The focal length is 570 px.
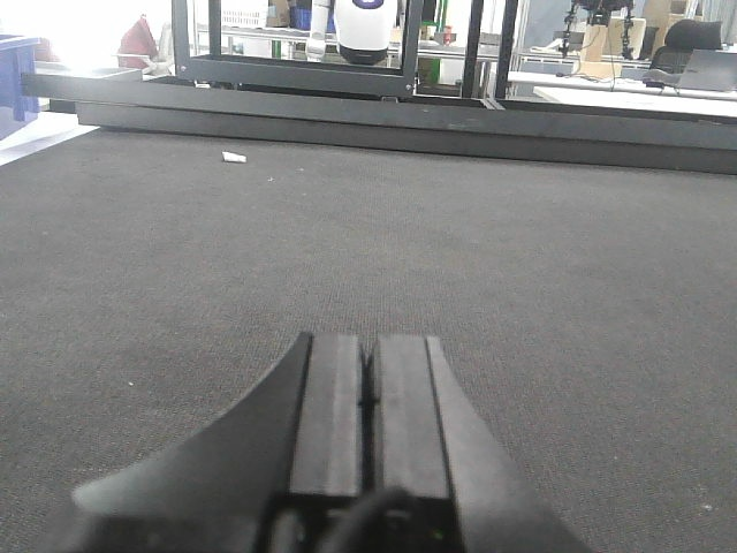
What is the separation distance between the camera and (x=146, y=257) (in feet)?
1.653

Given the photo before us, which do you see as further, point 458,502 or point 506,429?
point 506,429

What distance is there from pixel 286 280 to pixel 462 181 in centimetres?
40.7

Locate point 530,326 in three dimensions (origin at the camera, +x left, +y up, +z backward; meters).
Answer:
(-0.133, -0.057, -0.435)

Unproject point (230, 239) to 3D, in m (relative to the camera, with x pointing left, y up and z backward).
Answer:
(0.121, 0.012, -0.553)

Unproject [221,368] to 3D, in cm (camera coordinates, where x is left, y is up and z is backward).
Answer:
(8.3, -7.3, -35.6)

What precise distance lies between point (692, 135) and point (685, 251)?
408mm

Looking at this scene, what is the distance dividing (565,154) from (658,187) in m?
0.154

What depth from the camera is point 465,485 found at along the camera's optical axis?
0.251ft

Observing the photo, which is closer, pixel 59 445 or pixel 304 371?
pixel 304 371

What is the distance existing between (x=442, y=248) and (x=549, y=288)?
0.376ft

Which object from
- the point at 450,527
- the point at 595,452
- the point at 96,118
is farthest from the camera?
the point at 96,118

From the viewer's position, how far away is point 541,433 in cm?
32.2

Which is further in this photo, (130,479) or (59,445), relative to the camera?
(59,445)

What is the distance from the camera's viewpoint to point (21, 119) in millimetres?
1065

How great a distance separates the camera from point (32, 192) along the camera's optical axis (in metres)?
0.648

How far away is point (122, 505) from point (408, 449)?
0.039 meters

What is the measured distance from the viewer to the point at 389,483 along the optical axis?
76mm

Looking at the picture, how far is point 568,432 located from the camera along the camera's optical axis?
1.061 ft

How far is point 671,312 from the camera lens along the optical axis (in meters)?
0.472

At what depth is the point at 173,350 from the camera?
371mm

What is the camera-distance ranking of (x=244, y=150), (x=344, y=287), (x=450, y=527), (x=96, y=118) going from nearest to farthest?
1. (x=450, y=527)
2. (x=344, y=287)
3. (x=244, y=150)
4. (x=96, y=118)

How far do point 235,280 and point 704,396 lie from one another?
0.345 metres
